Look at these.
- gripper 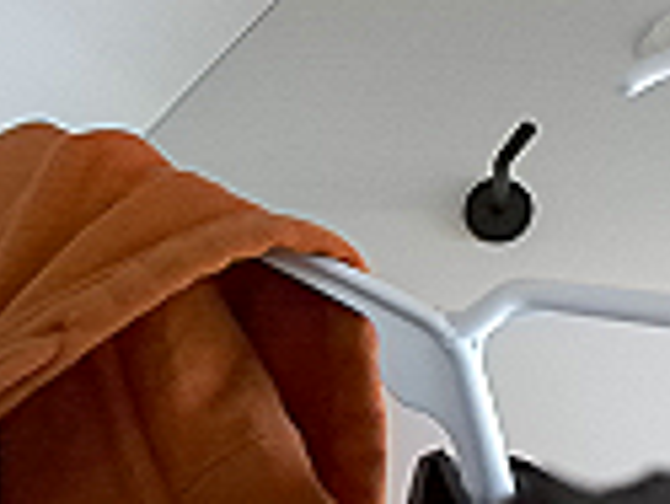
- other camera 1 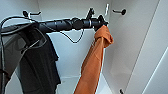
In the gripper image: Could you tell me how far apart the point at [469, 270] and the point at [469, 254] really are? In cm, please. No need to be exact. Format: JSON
{"result_cm": 1}
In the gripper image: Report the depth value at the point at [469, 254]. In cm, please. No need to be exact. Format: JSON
{"result_cm": 30}
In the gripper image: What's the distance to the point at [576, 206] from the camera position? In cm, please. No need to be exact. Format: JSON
{"result_cm": 29}
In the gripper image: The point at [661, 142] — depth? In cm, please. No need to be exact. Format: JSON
{"result_cm": 28}
